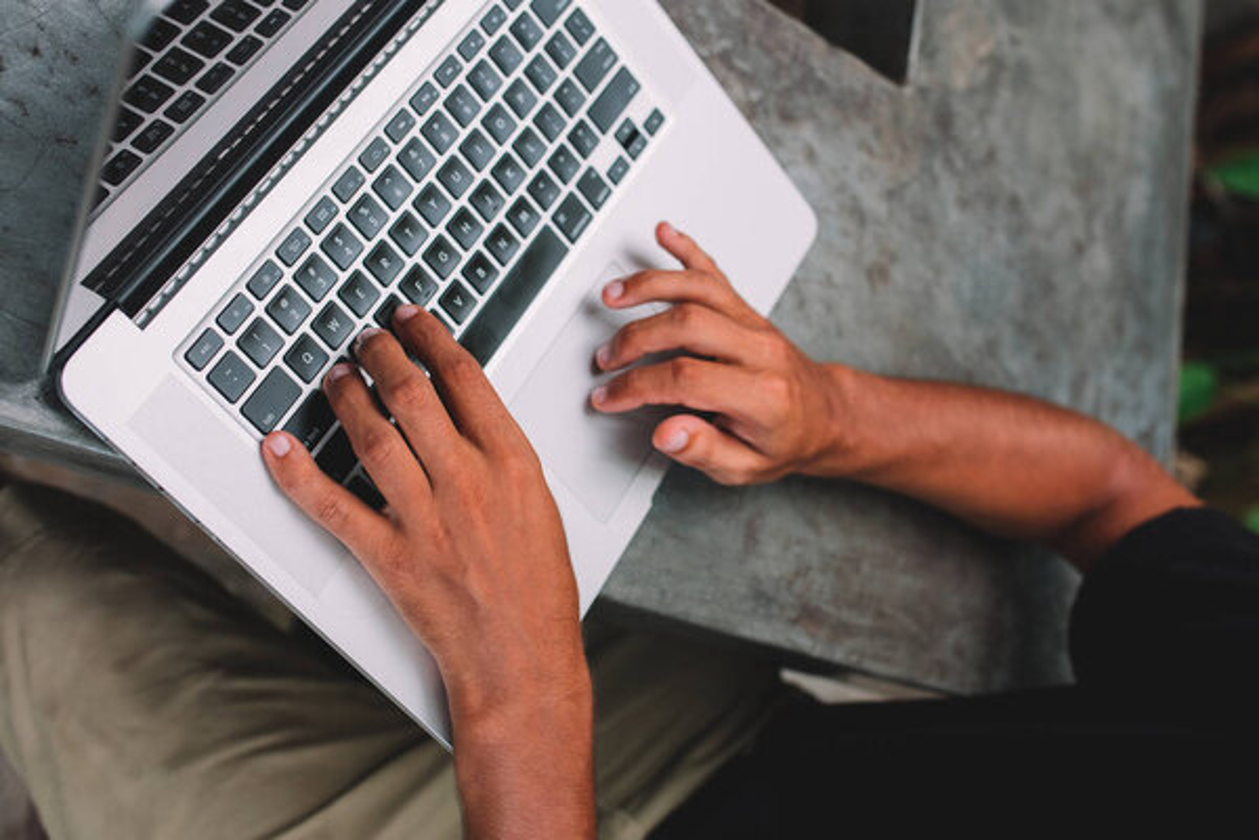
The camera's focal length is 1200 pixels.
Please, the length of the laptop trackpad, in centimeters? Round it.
12

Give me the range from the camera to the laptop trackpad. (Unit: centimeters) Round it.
57

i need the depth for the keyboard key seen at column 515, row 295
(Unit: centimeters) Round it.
56

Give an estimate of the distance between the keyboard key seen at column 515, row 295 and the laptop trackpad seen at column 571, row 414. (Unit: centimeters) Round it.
6

